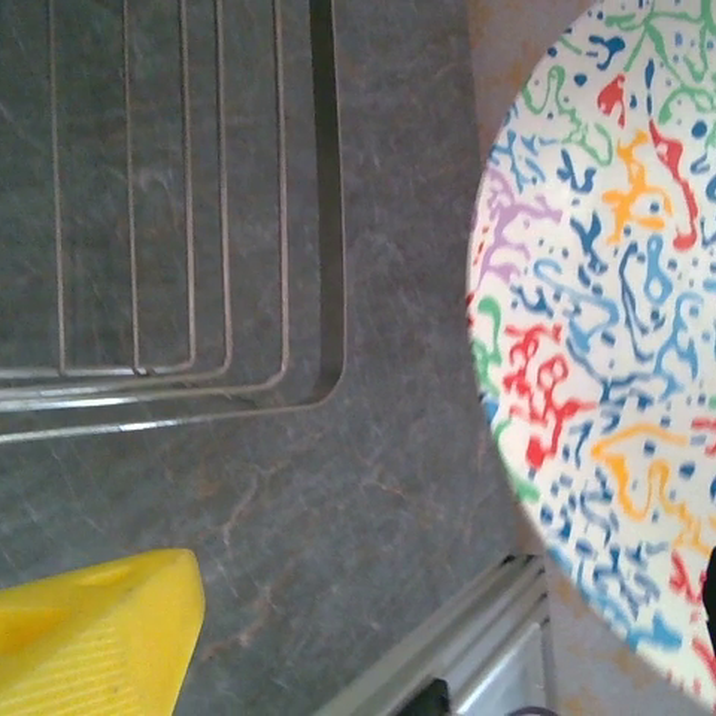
toward the speckled plate near (x=697, y=291), the camera-relative depth direction for the dish rack near (x=160, y=227): closer
The correct sideways move for the gripper to line up with the dish rack near (x=160, y=227) is to the left.
Horizontally in the image, the speckled plate near (x=697, y=291) is, relative to the dish rack near (x=160, y=227), to the right.
